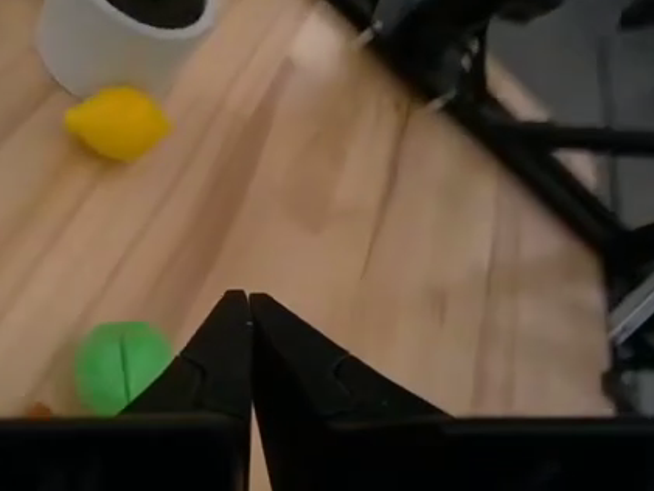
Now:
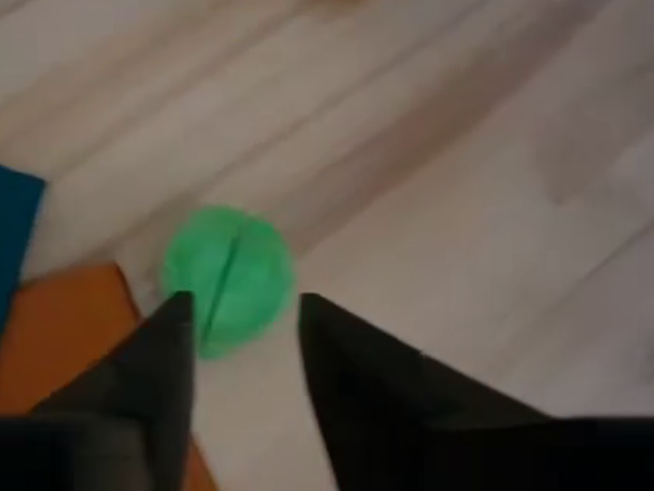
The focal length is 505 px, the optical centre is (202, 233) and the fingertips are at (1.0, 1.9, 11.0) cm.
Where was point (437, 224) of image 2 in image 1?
[251, 278]
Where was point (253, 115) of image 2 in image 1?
[94, 261]
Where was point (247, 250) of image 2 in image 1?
[131, 342]
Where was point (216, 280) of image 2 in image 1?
[121, 367]
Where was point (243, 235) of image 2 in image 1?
[124, 334]
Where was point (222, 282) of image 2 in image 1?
[124, 366]
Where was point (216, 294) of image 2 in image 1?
[124, 374]
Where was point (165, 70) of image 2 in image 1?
[19, 257]
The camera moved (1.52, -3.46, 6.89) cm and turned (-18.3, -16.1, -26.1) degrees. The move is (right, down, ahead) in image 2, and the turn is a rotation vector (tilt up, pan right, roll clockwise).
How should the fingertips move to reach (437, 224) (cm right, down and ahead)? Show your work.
In image 1: (251, 278)
Lens distortion: small
Corrected for the turn = (251, 278) rotated by (18.3, 16.1, 26.1) degrees = (411, 170)
Parallax in y = 170 − 224 = -54 px
Pixels from centre = 170 − 233 = -63 px
Depth = (focal length × move down − pixels from centre × move ahead) / parallax = (505 × (-3.46) − (-63) × 6.89) / (-54) = (-1747.3 − (-434.07)) / (-54) = -1313.23 / (-54) = 24.3 cm
Right of the camera = (x − centre x) × depth / focal length = (437 − 202) × 24.3 / 505 = 11.3 cm
Down from the camera = (y − centre y) × depth / focal length = (224 − 233) × 24.3 / 505 = -0.4 cm
Offset = (right, down, depth) − fingertips = (11.3, -0.4, 24.3) − (1.0, 1.9, 11.0) = (10.3, -2.3, 13.3) cm
Would closing now pinch that exact spot? no
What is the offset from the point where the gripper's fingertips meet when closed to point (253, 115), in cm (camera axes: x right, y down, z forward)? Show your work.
In image 1: (94, 261)
Lens distortion: small
Corrected for the turn = (94, 261) rotated by (18.3, 16.1, 26.1) degrees = (268, 82)
Parallax in y = 82 − 115 = -33 px
Pixels from centre = 82 − 233 = -151 px
Depth = (focal length × move down − pixels from centre × move ahead) / parallax = (505 × (-3.46) − (-151) × 6.89) / (-33) = (-1747.3 − (-1040.39)) / (-33) = -706.91 / (-33) = 21.4 cm
Right of the camera = (x − centre x) × depth / focal length = (253 − 202) × 21.4 / 505 = 2.2 cm
Down from the camera = (y − centre y) × depth / focal length = (115 − 233) × 21.4 / 505 = -5.0 cm
Offset = (right, down, depth) − fingertips = (2.2, -5.0, 21.4) − (1.0, 1.9, 11.0) = (1.2, -6.9, 10.4) cm
Would closing now pinch that exact spot? no
